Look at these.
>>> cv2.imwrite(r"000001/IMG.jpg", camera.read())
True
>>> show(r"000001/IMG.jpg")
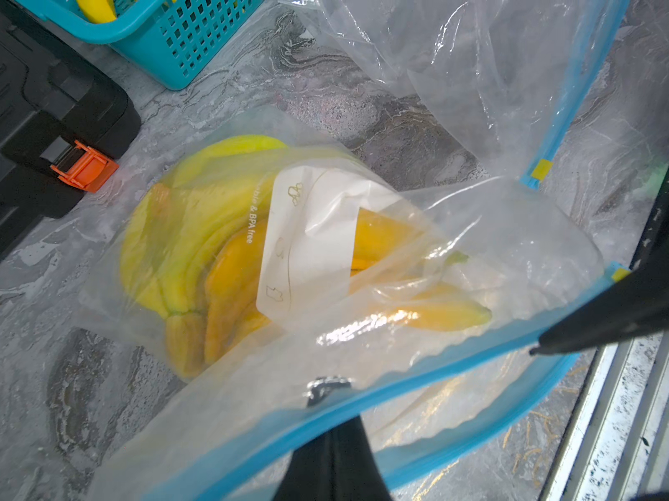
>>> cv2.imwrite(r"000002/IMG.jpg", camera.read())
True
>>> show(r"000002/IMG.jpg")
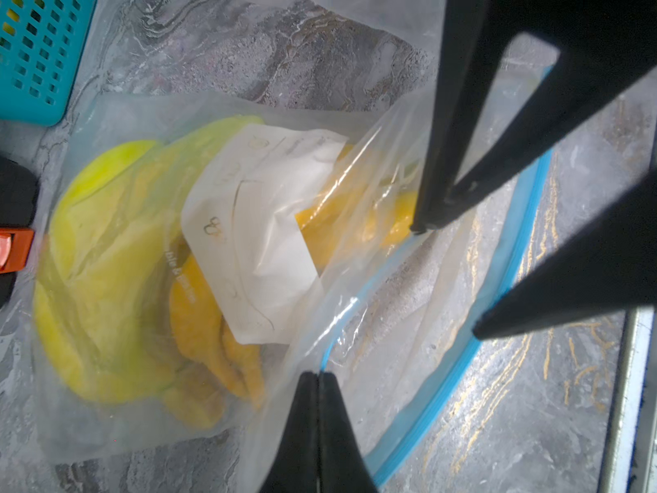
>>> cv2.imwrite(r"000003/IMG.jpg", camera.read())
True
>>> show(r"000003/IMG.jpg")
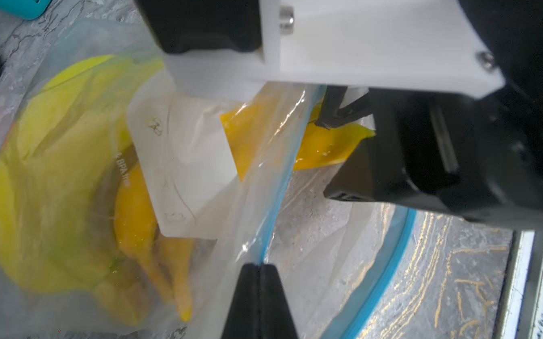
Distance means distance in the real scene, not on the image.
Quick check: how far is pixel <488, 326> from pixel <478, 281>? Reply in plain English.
Close to 28 mm.
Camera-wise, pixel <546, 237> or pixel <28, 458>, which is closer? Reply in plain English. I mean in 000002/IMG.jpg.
Pixel <546, 237> is closer to the camera.
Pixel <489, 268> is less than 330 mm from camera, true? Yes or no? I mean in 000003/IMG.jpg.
yes
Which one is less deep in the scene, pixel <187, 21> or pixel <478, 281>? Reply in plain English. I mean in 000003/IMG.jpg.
Pixel <187, 21> is the nearer one.
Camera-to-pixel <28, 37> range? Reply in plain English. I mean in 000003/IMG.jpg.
Pixel <28, 37> sits about 255 mm away.
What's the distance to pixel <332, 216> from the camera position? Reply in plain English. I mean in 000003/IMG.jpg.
Estimated at 231 mm.
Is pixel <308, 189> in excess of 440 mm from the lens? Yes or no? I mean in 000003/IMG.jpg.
no
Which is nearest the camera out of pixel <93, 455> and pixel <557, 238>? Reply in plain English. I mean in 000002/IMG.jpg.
Going with pixel <557, 238>.
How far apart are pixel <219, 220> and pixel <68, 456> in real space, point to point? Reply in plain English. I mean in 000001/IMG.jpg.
Roughly 236 mm.
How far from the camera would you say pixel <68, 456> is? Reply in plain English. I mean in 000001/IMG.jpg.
It's 240 mm away.
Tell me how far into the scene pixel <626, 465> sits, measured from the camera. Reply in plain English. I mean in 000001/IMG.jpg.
It's roughly 235 mm from the lens.
